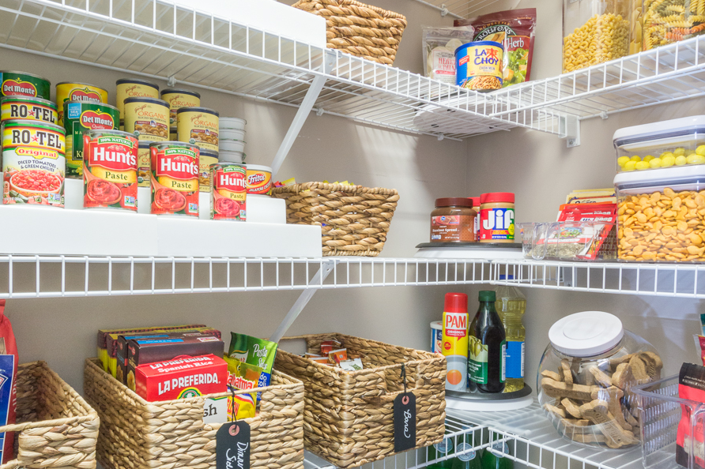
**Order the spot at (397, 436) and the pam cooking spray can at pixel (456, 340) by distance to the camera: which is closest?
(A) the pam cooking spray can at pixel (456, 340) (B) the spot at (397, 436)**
B

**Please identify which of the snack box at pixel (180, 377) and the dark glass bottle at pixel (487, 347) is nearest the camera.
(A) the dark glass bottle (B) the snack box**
B

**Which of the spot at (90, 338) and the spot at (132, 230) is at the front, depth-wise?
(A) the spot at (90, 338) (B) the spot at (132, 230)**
B

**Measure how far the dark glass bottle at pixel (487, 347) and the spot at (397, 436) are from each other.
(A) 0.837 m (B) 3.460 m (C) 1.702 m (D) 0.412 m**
D

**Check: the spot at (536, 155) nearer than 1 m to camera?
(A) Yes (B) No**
B

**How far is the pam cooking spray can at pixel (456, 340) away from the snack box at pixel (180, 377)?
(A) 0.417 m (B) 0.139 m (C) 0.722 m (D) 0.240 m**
C

